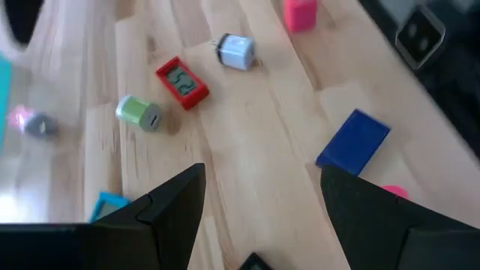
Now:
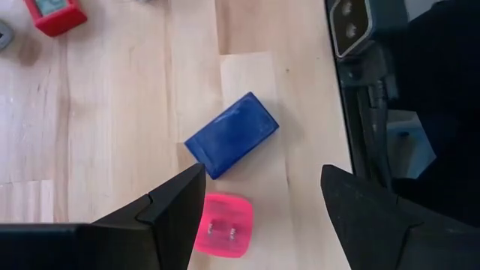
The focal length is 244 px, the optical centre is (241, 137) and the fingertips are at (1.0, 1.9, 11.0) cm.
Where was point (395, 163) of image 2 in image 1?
out of view
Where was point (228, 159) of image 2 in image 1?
[359, 163]
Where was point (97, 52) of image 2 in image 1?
[222, 113]
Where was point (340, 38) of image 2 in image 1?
[414, 54]
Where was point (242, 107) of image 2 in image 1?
[354, 121]
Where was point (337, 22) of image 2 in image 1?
[406, 44]
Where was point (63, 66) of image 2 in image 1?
[199, 128]
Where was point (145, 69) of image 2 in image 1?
[261, 115]
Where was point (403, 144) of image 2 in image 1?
out of view
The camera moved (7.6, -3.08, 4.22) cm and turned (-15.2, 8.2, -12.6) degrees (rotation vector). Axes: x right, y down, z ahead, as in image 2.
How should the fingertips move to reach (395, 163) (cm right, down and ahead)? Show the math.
In image 1: out of view, so can't triangulate
Depth by eye ≈ 18.5 cm
Right of the camera ≈ 11.9 cm
Down from the camera ≈ 2.0 cm
Offset = (right, down, depth) - fingertips = (11.9, 2.0, 18.5) - (1.0, 1.9, 11.0) = (10.9, 0.1, 7.5) cm
Between the fingers? no
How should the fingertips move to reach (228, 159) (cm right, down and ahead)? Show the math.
In image 1: (359, 163)
Lens distortion: small
Without the rotation = (359, 163) rotated by (15.2, -8.2, 12.6) degrees = (317, 119)
Disparity in x = 317 - 228 = 89 px
Pixels from centre = 317 - 241 = 76 px
Depth = (focal length · move right - pixels from centre · move ahead) / disparity = (244 · 7.6 - 76 · 4.22) / 89 = (1854.4 - 320.72) / 89 = 1533.68 / 89 = 17.2 cm
Right of the camera = (x - centre x) · depth / focal length = (228 - 241) · 17.2 / 244 = -0.9 cm
Down from the camera = (y - centre y) · depth / focal length = (159 - 137) · 17.2 / 244 = 1.6 cm
Offset = (right, down, depth) - fingertips = (-0.9, 1.6, 17.2) - (1.0, 1.9, 11.0) = (-1.9, -0.3, 6.2) cm
Between the fingers? no
